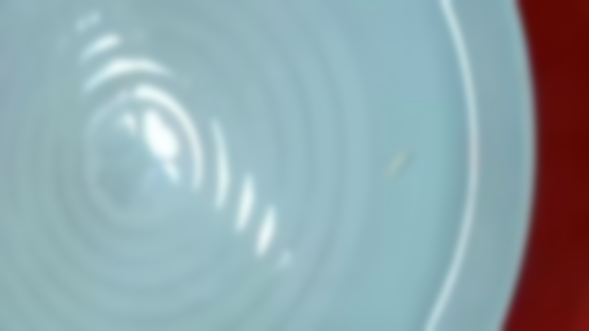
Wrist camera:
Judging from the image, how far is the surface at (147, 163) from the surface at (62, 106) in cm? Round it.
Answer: Estimated: 3cm.
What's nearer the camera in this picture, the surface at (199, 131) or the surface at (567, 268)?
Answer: It's the surface at (567, 268).
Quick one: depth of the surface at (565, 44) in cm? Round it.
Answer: The depth is 14cm.
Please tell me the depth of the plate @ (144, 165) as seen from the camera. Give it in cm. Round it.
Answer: Somewhere near 18cm.
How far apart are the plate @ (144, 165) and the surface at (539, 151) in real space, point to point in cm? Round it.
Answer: Approximately 9cm.
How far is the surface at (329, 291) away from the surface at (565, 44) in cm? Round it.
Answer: Roughly 7cm in a straight line.
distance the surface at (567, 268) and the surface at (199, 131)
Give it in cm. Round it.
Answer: The distance is about 9cm.
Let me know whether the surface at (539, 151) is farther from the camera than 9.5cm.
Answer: Yes.
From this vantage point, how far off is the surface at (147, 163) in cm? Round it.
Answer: 18cm, roughly.
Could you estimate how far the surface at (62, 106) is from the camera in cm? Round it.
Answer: Close to 19cm.
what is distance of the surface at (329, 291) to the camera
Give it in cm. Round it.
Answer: It's 16cm away.
